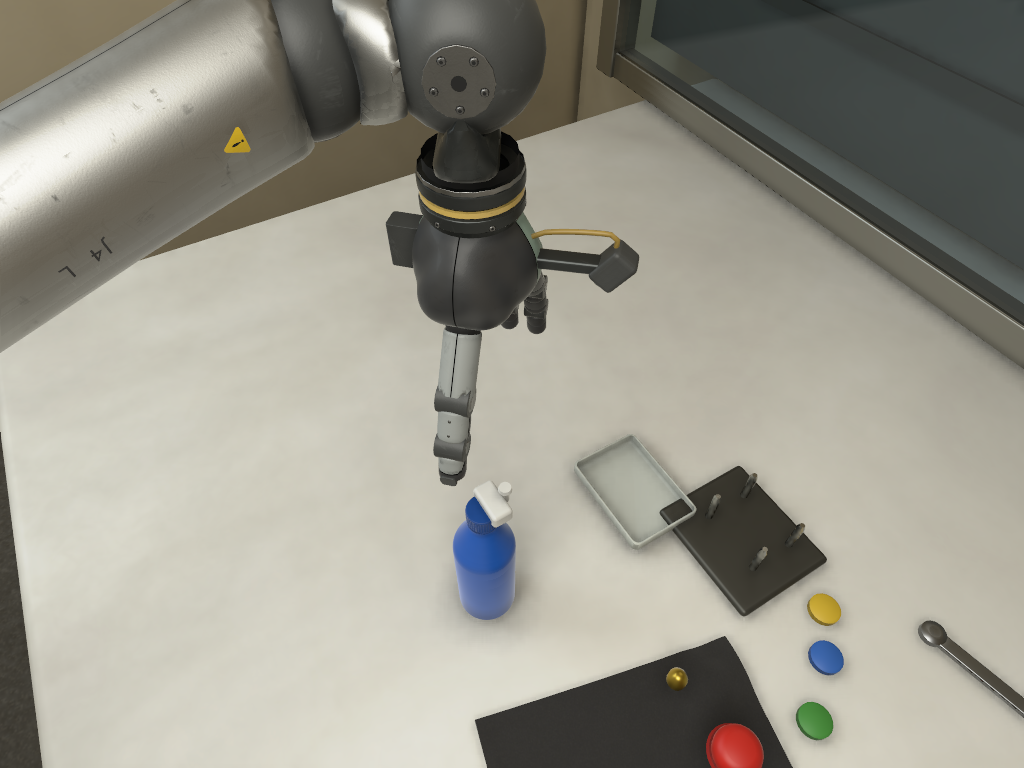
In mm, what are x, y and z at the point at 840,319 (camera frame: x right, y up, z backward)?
(539, 106, -1089)

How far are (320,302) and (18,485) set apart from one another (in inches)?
19.21

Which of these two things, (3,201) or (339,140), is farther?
(339,140)

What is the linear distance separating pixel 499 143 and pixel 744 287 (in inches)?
34.87

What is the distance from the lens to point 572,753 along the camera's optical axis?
686 millimetres

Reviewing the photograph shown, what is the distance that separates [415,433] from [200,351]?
38.3 cm

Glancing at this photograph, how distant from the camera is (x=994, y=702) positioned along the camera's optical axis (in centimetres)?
72.2

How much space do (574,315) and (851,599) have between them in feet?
1.850

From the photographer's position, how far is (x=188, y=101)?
10.17 inches

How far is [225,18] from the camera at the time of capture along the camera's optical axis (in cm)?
26.5

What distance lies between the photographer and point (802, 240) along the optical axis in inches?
47.90

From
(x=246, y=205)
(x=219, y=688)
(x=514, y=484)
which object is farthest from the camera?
(x=246, y=205)

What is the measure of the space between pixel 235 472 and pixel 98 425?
229 mm

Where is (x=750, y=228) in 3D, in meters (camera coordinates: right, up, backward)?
(0.445, 0.290, -1.238)

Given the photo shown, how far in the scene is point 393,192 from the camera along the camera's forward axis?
1304mm

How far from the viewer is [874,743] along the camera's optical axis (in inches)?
27.41

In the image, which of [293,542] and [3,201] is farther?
[293,542]

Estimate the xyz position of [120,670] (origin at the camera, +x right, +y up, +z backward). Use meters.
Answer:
(-0.436, -0.319, -0.739)

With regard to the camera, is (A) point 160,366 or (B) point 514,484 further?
(A) point 160,366

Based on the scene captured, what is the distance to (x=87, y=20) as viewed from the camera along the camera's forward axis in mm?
1379

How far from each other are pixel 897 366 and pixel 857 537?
0.326 metres

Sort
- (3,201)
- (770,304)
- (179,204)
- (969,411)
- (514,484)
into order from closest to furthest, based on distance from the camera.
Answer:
(3,201), (179,204), (514,484), (969,411), (770,304)

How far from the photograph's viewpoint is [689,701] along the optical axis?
0.714 m
